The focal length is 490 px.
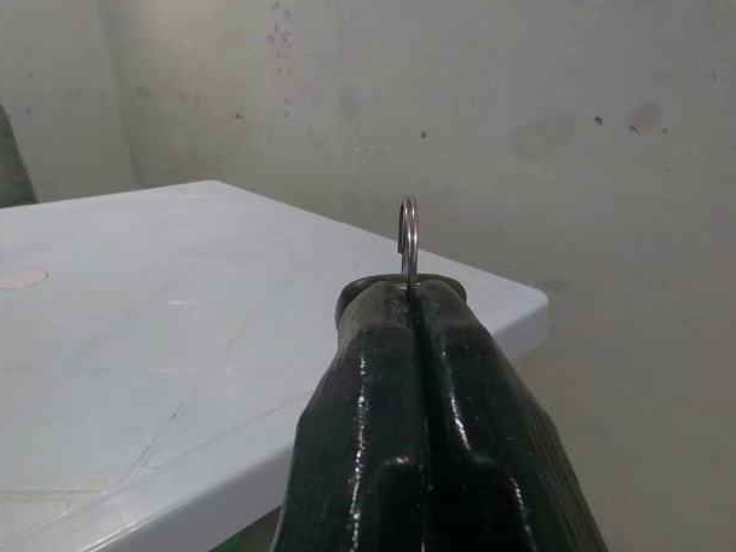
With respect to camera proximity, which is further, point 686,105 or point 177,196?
point 177,196

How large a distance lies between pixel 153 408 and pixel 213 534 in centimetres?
10.3

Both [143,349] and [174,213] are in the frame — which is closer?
[143,349]

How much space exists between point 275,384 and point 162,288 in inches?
8.78

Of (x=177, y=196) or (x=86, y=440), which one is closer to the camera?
(x=86, y=440)

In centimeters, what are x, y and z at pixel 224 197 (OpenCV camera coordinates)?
(-25.1, -13.6, 85.6)

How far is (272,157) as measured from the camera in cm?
100.9

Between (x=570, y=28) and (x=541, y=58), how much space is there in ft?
0.132

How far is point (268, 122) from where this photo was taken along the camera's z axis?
98.8 centimetres

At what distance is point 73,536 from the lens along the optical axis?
0.797 feet

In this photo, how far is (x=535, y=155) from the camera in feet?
1.879

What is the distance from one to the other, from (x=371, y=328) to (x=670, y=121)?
19.70 inches

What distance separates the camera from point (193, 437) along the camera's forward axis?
1.005 ft

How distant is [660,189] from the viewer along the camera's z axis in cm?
48.0

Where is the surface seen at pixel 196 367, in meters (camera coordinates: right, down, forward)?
(-0.131, 0.070, 0.375)

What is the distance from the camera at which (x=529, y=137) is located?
572 mm

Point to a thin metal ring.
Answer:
(409, 239)

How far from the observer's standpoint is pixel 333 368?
2.73 inches
